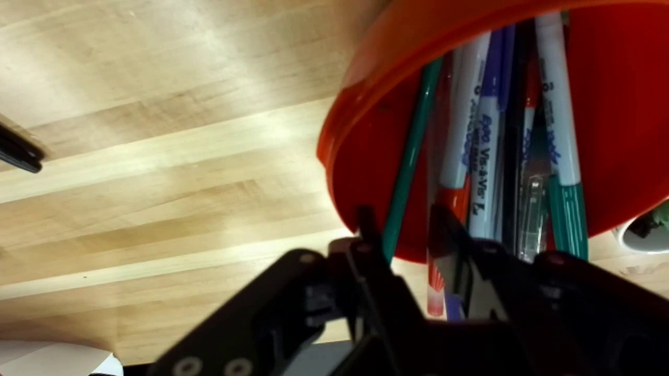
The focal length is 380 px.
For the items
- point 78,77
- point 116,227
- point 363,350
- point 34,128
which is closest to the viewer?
point 363,350

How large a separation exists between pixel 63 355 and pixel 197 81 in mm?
455

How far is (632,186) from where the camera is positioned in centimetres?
16.6

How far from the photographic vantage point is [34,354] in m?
0.438

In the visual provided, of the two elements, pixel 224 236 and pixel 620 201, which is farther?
pixel 224 236

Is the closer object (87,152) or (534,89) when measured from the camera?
(534,89)

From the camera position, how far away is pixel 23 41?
17.9 centimetres

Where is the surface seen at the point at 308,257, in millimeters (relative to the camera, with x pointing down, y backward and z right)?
(21, -117, -8)

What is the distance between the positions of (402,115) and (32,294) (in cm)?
41.3

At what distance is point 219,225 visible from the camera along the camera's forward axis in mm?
302

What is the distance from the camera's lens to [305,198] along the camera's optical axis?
0.278m

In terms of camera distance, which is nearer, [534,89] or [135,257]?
[534,89]

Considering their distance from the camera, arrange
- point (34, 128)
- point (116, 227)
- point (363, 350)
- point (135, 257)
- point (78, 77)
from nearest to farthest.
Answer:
1. point (363, 350)
2. point (78, 77)
3. point (34, 128)
4. point (116, 227)
5. point (135, 257)

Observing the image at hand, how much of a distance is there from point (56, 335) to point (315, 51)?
19.93 inches

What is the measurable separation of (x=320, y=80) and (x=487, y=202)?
0.102 meters

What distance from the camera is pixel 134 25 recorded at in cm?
17.4

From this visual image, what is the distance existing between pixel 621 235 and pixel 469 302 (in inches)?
6.27

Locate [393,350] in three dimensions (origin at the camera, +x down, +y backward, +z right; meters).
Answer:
(0.032, -0.074, 0.011)

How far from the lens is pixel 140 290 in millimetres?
384

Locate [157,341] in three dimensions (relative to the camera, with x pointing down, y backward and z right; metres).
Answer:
(0.202, -0.507, -0.235)

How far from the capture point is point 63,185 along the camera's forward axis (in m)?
0.257

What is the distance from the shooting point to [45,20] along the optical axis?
0.171 metres

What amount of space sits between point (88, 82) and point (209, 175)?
0.282 feet
